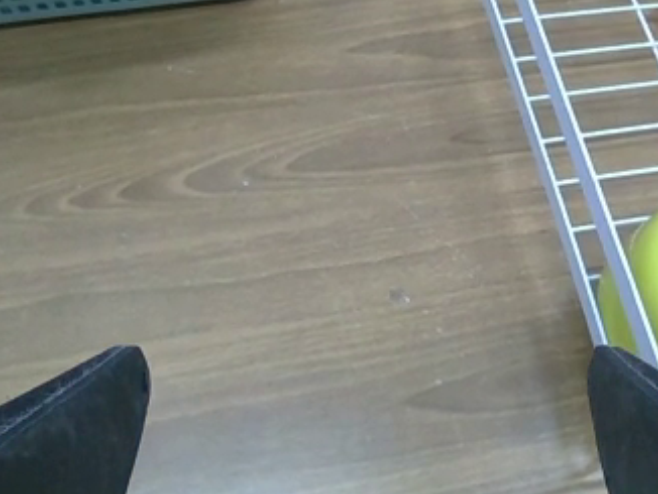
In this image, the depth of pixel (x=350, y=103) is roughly 46.8 centimeters.
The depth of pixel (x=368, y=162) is 44.9 centimeters.
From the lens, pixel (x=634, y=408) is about 11.8 centimeters away.
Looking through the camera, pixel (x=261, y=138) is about 46.0 centimeters away.
